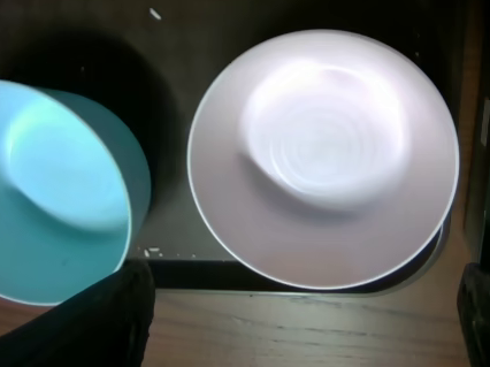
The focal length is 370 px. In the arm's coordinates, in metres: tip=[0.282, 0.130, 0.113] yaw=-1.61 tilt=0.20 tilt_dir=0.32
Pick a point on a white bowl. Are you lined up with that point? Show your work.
White bowl: pixel (323, 144)
Spot straight below the gripper: (318, 169)
Offset right in the picture ≈ 0.003 m
Offset up in the picture ≈ 0.014 m
Picture right, in the arm's axes = (cos(yaw), sin(yaw)) = (cos(-1.61), sin(-1.61)) = (-0.039, -0.999)
Picture up, in the arm's axes = (-sin(yaw), cos(yaw)) = (0.999, -0.039)
Move = offset right × picture right + offset up × picture up = 0.003 × (-0.039, -0.999) + 0.014 × (0.999, -0.039) = (0.014, -0.004) m
Target = tip + move = (0.282, 0.130) + (0.014, -0.004) = (0.296, 0.126) m
Length of the move = √(0.014² + (-0.004)²) = 0.015 m
Lined up (within 0.02 m)? 0.015 < 0.02, so yes
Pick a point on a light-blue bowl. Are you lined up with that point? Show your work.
Light-blue bowl: pixel (45, 182)
Spot straight below the gripper: (318, 169)
Offset right in the picture ≈ -0.169 m
Offset up in the picture ≈ -0.013 m
Picture right, in the arm's axes = (cos(yaw), sin(yaw)) = (cos(-1.61), sin(-1.61)) = (-0.039, -0.999)
Picture up, in the arm's axes = (-sin(yaw), cos(yaw)) = (0.999, -0.039)
Move = offset right × picture right + offset up × picture up = -0.169 × (-0.039, -0.999) + (-0.013) × (0.999, -0.039) = (-0.006, 0.169) m
Target = tip + move = (0.282, 0.130) + (-0.006, 0.169) = (0.276, 0.299) m
Length of the move = √((-0.006)² + 0.169²) = 0.169 m
Lined up (within 0.02 m)? 0.169 ≥ 0.02, so no
